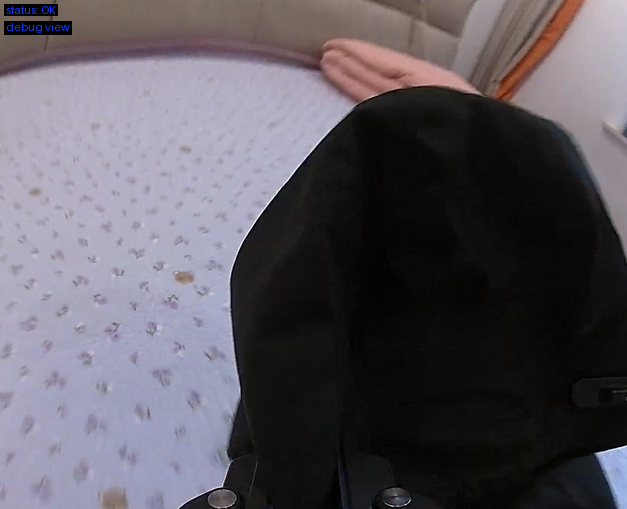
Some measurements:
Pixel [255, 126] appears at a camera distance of 70 centimetres.
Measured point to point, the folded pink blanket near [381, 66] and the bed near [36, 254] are 97 centimetres apart.
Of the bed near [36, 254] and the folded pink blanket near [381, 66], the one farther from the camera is the folded pink blanket.
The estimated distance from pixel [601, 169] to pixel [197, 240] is 182 centimetres.
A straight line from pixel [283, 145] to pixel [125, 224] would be 35 centimetres long.
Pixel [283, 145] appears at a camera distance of 66 centimetres.
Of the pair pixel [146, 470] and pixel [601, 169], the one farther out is pixel [601, 169].
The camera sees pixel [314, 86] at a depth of 106 centimetres.
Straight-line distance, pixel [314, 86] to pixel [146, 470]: 108 centimetres.
